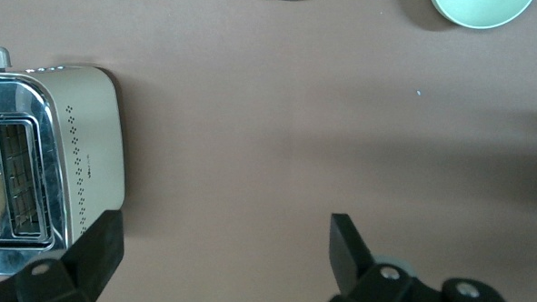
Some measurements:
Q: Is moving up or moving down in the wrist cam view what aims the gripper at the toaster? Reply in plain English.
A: Shift up, then it points at the toaster.
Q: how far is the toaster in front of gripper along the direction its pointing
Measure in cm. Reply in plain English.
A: 23.3 centimeters from the fingertips.
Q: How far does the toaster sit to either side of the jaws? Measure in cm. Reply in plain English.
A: I'd say 21.8 centimeters left.
